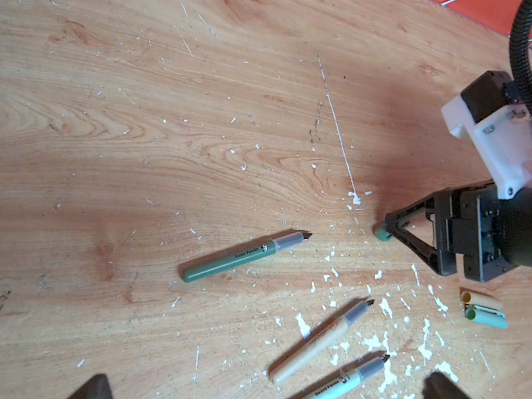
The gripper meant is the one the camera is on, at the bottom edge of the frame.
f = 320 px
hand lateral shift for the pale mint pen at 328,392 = right by 5.2 cm
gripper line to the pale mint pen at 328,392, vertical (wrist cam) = down by 15.2 cm
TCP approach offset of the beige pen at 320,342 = 12.9 cm
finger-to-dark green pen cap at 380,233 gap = 27.4 cm
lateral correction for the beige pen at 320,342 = right
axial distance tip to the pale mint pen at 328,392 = 10.6 cm
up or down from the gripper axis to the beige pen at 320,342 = down
